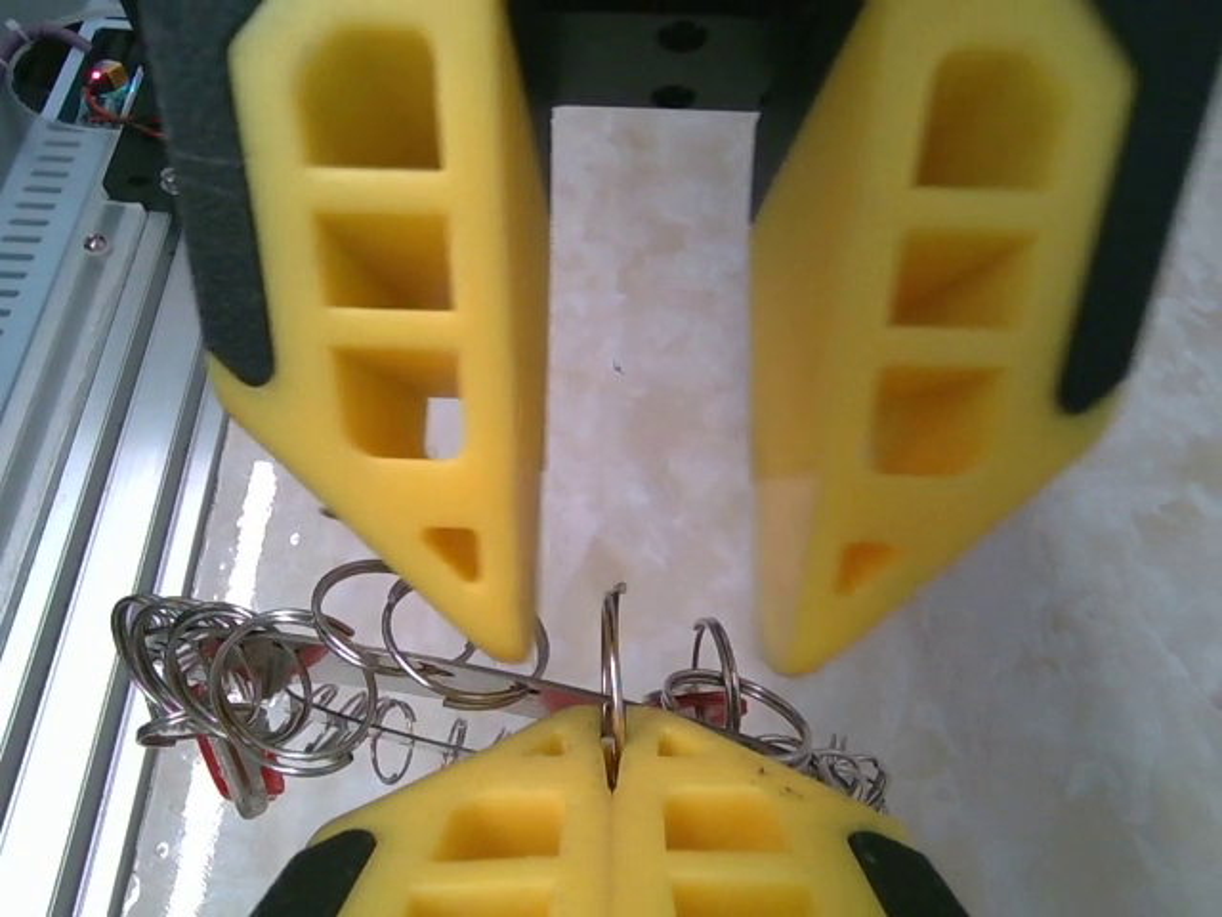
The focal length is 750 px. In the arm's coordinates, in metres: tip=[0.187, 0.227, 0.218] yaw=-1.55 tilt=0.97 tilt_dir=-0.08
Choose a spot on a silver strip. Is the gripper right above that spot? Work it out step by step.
Silver strip: at (62, 782)
Spot straight below the gripper: (531, 841)
Gap right in the image: about -0.165 m
Gap up in the image: about 0.017 m
Image right, in the arm's axes = (cos(yaw), sin(yaw)) = (cos(-1.55), sin(-1.55)) = (0.021, -1.000)
Image up, in the arm's axes = (-sin(yaw), cos(yaw)) = (1.000, 0.021)
Move = gap right * image right + gap up * image up = -0.165 * (0.021, -1.000) + 0.017 * (1.000, 0.021) = (0.014, 0.165) m
Goal = tip + move = (0.187, 0.227) + (0.014, 0.165) = (0.201, 0.392) m
Length of the move = sqrt(0.014^2 + 0.165^2) = 0.166 m
Lined up (within 0.02 m)? 0.166 >= 0.02, so no
